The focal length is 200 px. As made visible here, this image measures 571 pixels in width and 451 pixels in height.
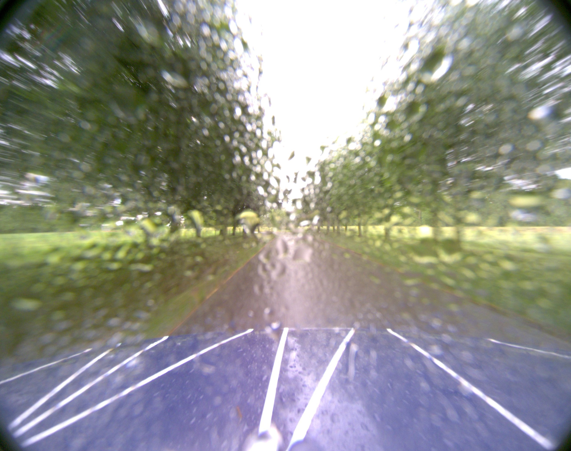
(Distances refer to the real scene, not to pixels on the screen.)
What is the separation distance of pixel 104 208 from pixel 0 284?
8696 mm

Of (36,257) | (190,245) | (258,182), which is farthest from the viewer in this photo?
(190,245)

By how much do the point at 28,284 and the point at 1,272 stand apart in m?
2.83

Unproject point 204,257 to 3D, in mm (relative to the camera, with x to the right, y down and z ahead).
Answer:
(-4959, 1802, 12173)

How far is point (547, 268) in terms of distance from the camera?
8.58 meters

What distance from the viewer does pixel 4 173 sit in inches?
356

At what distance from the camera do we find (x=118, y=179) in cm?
1435

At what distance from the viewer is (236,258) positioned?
518 inches

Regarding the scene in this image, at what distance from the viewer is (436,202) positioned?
9513 millimetres

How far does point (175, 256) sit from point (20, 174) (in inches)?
258

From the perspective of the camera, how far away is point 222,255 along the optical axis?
1336cm

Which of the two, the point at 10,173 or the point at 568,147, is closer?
the point at 10,173

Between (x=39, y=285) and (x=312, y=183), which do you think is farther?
(x=312, y=183)

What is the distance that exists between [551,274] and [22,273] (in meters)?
20.9

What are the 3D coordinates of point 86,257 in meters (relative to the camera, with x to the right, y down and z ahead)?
(-11.51, 1.74, 11.54)

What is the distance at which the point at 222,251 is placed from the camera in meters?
14.6

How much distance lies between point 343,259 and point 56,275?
488 inches

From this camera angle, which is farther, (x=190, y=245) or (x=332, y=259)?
(x=190, y=245)

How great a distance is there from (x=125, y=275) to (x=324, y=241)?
1753 centimetres

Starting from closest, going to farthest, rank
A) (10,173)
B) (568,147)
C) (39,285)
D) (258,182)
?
(39,285) < (10,173) < (568,147) < (258,182)

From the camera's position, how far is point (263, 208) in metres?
44.9

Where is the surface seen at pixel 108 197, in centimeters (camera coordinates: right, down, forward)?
(-1306, -219, 1474)

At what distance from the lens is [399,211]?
27.0 metres
